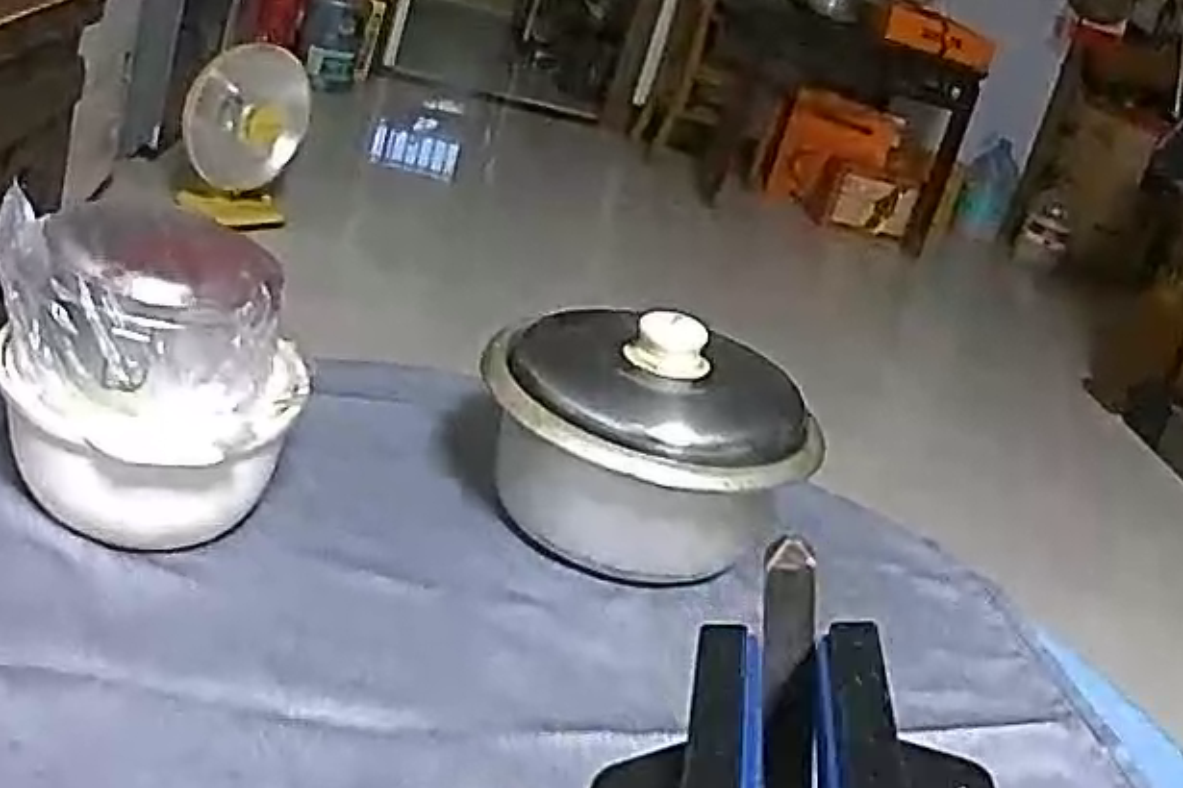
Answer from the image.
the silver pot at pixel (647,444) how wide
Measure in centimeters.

Approximately 19.9 centimeters.

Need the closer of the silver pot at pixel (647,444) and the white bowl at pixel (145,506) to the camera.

The white bowl.

